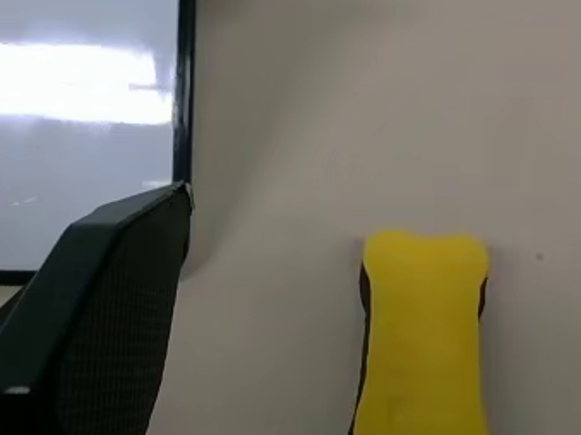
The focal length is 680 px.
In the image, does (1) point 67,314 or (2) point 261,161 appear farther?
(2) point 261,161

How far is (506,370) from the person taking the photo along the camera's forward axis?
0.634 feet

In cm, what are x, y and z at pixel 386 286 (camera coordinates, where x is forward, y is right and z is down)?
(19.3, 2.7, 1.9)

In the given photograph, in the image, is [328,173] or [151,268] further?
[328,173]

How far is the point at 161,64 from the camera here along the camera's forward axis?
0.21m

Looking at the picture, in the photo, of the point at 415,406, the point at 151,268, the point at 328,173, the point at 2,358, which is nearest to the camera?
the point at 2,358

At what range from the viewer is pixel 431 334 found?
18.5 cm

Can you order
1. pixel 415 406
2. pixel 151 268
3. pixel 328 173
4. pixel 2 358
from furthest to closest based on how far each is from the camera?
pixel 328 173, pixel 415 406, pixel 151 268, pixel 2 358

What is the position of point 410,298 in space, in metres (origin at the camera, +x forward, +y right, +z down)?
(0.191, 0.034, 0.023)

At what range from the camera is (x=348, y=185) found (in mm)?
224

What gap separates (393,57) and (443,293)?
0.10m

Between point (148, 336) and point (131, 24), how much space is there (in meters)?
0.14

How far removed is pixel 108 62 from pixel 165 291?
13.1 cm

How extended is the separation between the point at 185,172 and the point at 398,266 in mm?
71

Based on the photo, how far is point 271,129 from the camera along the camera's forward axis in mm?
234

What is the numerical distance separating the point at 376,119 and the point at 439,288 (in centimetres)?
7.2

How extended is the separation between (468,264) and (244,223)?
0.07 meters

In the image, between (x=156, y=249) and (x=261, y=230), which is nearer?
(x=156, y=249)

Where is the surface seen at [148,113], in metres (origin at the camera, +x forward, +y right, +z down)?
(0.208, -0.043, -0.032)

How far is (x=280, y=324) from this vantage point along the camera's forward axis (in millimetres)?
205

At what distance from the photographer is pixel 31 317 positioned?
0.222ft

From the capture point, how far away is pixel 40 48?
208mm

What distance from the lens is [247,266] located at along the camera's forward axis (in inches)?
8.37
